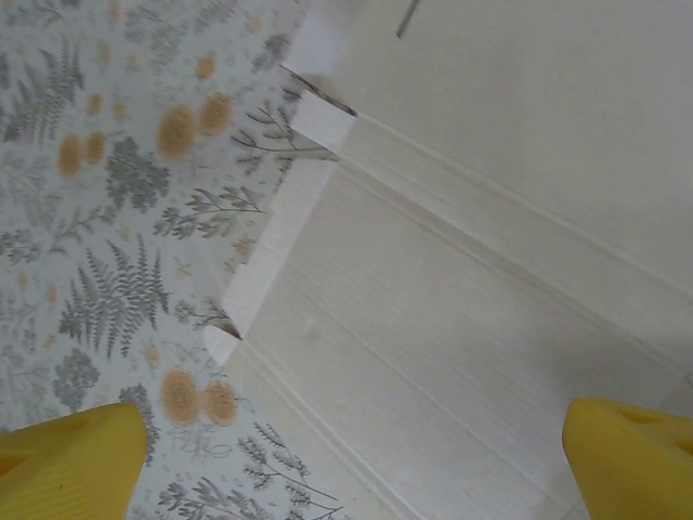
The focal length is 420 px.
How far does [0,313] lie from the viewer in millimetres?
446

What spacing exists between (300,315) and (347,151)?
10.0 centimetres

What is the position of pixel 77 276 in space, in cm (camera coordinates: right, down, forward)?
(-24.4, 1.5, 37.5)

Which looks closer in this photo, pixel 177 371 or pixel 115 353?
pixel 177 371

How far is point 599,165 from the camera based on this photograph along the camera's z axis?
0.180 m

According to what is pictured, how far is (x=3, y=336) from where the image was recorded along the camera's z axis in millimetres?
442

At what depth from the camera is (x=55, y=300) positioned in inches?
15.46

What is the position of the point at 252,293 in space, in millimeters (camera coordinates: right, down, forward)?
(-62, 21, 272)

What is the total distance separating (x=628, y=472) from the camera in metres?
0.074

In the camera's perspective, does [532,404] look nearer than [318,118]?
Yes

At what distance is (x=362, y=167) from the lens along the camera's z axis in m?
0.237

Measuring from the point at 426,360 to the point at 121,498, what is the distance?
15.5cm

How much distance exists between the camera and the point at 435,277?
0.214 metres

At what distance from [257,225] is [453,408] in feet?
0.525

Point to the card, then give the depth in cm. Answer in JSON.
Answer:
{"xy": [487, 271], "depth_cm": 20.2}

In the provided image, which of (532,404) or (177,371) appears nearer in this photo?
(532,404)

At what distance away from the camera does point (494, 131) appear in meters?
0.202

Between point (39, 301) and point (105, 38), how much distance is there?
0.254m
